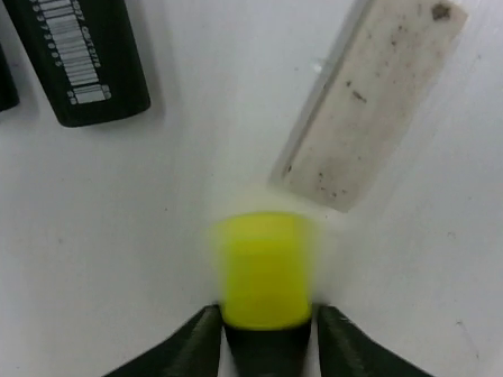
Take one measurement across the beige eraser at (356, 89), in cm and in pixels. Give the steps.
Physical span ~ 2.5 cm
Opposite edges: (322, 71), (410, 117)
Apparent span = sqrt((410 - 322)**2 + (117 - 71)**2) = 99 px
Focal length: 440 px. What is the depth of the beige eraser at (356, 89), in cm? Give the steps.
Distance from the camera = focal length * physical span / apparent span = 440 * 2.5 / 99 = 11.1 cm
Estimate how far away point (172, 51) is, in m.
0.11
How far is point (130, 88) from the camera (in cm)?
10.2
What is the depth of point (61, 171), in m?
0.12
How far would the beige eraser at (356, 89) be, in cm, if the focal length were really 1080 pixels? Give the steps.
Distance from the camera = focal length * physical span / apparent span = 1080 * 2.5 / 99 = 27.3 cm
